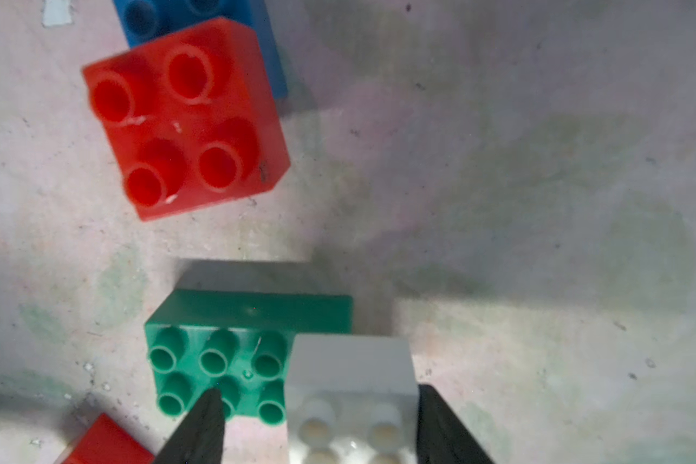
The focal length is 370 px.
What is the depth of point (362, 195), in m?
0.112
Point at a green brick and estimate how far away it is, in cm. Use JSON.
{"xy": [219, 338], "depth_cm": 10.6}
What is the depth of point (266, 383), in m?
0.108
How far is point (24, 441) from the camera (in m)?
0.166
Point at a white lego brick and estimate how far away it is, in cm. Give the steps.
Location: (349, 390)
Opposite edges: (286, 418), (416, 422)
Span in the image = sqrt((416 - 286)**2 + (422 - 418)**2) = 130 px
Actual span ~ 3.0 cm
Depth = focal length * actual span / span in the image = 370 * 3.0 / 130 = 8.5 cm
